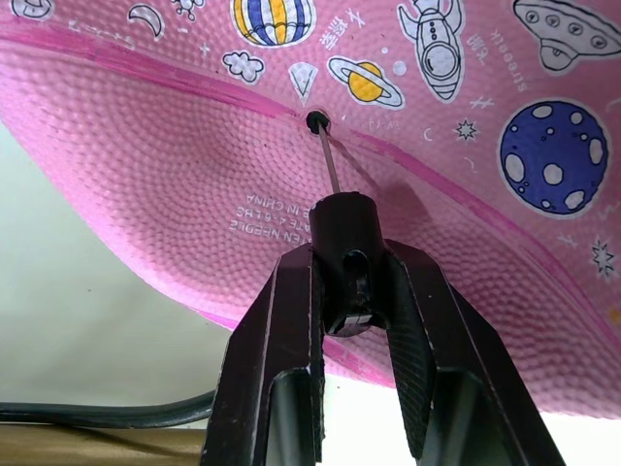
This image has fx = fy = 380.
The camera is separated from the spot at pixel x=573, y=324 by 0.09 meters.
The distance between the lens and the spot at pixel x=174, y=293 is 0.10 meters.
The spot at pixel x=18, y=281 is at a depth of 0.17 meters.
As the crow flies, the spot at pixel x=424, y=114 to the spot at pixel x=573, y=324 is 0.06 meters.
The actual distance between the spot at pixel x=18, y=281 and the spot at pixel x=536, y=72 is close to 0.21 meters.
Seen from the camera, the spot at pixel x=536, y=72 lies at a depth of 0.08 meters.
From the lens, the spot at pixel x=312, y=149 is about 0.11 meters away.
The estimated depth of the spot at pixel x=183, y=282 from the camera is 0.10 meters.
